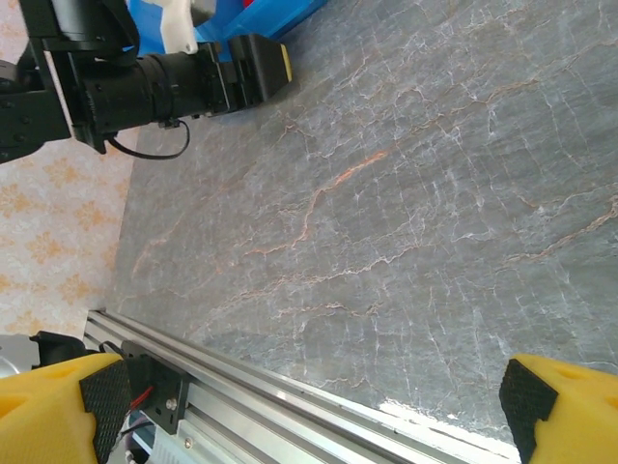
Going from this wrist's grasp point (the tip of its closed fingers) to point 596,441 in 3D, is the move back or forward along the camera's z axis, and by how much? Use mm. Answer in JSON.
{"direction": "back", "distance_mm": 30}

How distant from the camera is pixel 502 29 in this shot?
251 mm

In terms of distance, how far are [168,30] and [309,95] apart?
14.4 centimetres

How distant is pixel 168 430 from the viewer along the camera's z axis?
1.426ft

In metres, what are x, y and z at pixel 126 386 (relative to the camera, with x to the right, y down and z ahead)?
(-0.046, 0.039, 0.093)

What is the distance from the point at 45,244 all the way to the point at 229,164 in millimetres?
457

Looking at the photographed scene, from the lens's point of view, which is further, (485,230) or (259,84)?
(259,84)

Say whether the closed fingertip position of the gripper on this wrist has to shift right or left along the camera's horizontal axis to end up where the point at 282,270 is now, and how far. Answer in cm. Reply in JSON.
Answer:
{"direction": "left", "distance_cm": 3.0}

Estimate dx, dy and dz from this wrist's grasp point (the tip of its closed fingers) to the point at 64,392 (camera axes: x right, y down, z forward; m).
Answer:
(-0.048, -0.004, -0.022)

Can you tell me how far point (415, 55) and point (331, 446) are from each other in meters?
0.312

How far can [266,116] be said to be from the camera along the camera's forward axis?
0.425 metres

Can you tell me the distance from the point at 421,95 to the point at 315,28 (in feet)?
0.568

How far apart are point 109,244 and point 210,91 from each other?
21.52 inches

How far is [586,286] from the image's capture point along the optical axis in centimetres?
19.4

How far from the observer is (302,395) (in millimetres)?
318

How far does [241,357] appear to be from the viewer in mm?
381

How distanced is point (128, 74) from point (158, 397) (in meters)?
0.367

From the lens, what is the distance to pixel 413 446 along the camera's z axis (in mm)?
244

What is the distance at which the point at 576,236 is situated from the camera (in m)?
0.201

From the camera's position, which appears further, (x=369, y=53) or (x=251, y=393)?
(x=251, y=393)

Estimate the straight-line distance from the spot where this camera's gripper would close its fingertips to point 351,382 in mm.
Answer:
209

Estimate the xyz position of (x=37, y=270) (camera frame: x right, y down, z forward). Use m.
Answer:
(-0.498, 0.075, 0.675)

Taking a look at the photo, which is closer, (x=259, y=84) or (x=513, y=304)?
(x=513, y=304)

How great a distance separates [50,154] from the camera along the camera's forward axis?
2.262ft

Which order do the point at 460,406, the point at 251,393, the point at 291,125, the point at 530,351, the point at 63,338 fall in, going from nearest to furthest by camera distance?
the point at 530,351 → the point at 460,406 → the point at 251,393 → the point at 291,125 → the point at 63,338

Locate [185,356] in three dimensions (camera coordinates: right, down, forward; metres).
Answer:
(-0.155, 0.155, 0.457)

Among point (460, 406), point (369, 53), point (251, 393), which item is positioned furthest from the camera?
point (251, 393)
